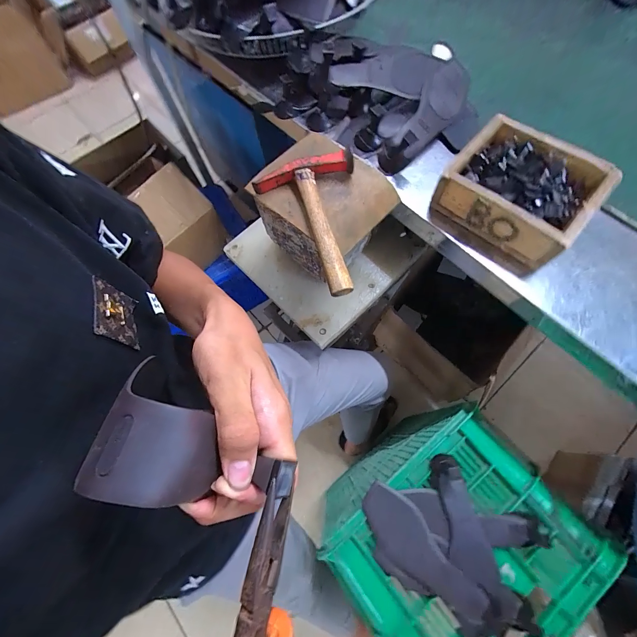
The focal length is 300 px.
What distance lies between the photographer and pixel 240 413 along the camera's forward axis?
16.8 cm

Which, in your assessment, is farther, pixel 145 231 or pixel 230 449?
pixel 145 231

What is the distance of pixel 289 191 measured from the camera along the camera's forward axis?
1.449ft

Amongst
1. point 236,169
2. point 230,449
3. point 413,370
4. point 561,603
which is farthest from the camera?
point 236,169

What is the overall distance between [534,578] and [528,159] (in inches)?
25.34

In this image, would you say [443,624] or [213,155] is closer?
[443,624]

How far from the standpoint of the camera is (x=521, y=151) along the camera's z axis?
1.411ft

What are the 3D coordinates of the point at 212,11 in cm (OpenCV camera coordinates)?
(-17.8, -52.0, 50.5)

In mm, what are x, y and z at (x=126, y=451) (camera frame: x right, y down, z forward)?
(-92, 64, 143)

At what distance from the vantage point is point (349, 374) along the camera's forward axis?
62.9 cm

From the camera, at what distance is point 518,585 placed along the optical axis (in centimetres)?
47.1

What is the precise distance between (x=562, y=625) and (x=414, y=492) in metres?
0.263

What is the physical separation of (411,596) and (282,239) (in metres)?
0.615

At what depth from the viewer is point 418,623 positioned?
1.494 ft

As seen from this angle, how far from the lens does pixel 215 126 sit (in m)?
1.075

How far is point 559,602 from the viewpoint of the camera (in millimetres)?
453

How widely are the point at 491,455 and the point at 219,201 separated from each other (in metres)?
1.089

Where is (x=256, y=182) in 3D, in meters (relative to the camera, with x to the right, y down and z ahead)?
(-0.089, -0.195, 0.429)

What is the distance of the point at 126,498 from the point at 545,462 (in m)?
1.278

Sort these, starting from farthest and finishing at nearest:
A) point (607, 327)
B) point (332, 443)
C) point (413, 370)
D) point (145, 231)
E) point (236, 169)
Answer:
1. point (236, 169)
2. point (332, 443)
3. point (413, 370)
4. point (607, 327)
5. point (145, 231)

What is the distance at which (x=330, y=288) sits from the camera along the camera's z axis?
37.6 cm

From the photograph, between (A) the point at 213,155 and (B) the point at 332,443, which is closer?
(B) the point at 332,443

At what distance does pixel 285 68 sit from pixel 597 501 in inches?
48.97
